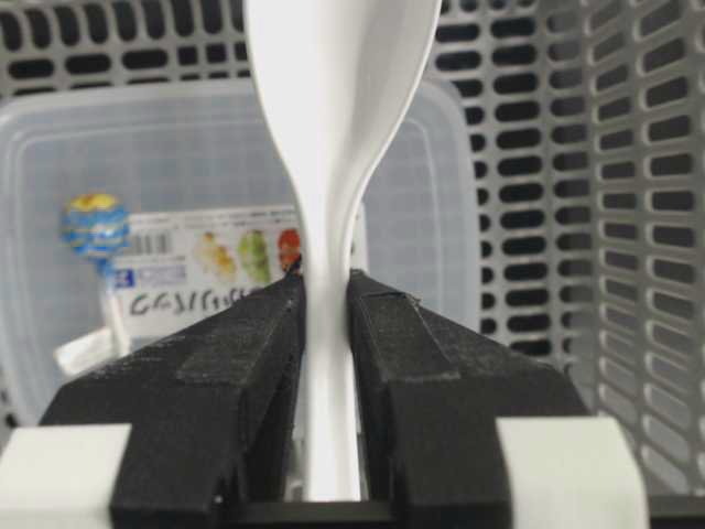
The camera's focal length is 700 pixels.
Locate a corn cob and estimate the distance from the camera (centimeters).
No corn cob in view.

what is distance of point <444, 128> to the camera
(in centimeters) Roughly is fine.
30

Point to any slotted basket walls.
<650, 220>

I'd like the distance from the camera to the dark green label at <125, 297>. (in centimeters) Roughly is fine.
Dark green label not visible.

